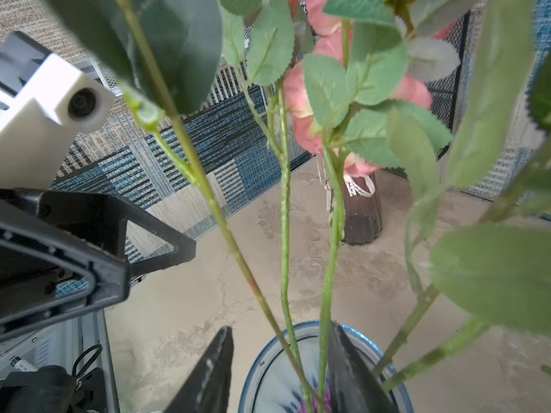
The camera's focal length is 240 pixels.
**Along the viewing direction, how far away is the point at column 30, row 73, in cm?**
13.5 centimetres

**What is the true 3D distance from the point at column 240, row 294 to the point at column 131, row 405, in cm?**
22.0 centimetres

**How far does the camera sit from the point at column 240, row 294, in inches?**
18.8 inches

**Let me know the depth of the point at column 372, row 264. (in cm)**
45.1 centimetres

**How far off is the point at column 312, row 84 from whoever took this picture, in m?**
0.123 metres

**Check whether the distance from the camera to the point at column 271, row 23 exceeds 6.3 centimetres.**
yes

